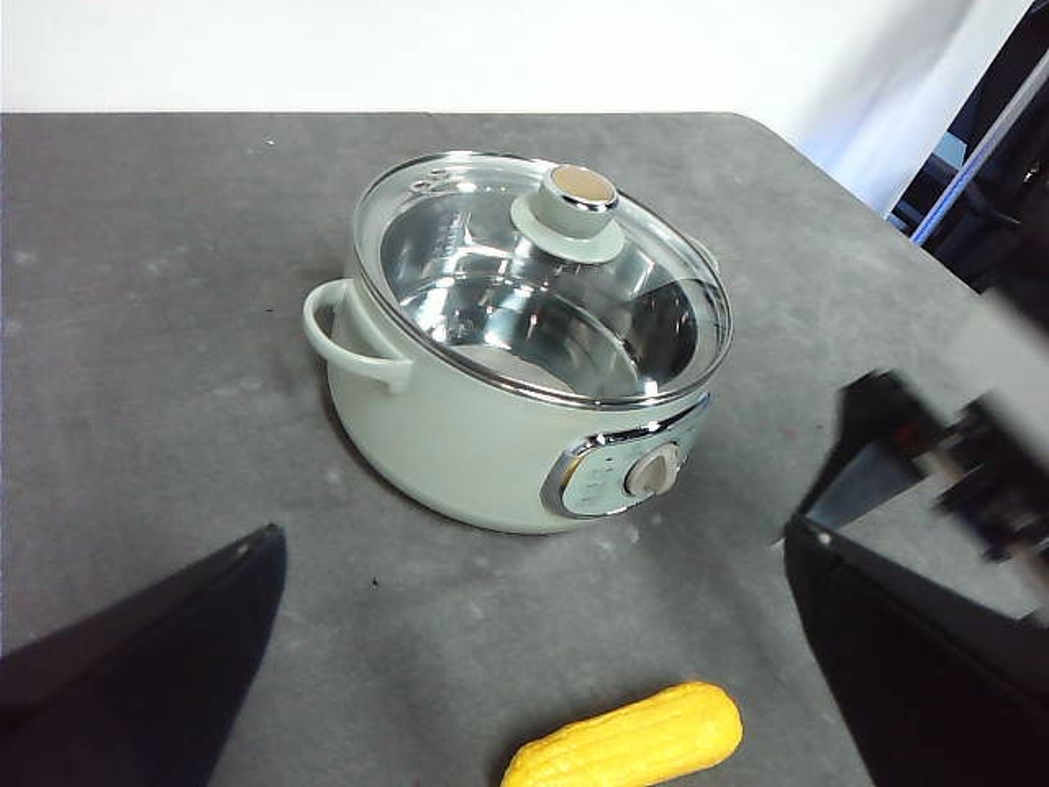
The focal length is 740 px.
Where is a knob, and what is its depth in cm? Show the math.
Location: (653, 474)
Edges: (628, 491), (679, 457)
Span in the image = √((679 - 628)² + (491 - 457)²) = 61 px
Real span ≈ 3.5 cm
Distance = focal length × real span / span in the image = 740 × 3.5 / 61 = 42.5 cm
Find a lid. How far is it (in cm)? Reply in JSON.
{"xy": [613, 312], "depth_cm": 55.5}
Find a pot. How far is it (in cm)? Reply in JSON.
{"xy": [526, 345], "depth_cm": 57.8}
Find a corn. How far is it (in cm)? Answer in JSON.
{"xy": [676, 733], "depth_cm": 38.0}
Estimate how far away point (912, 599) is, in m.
0.099
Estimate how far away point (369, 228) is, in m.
0.430
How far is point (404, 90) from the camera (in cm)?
82.4
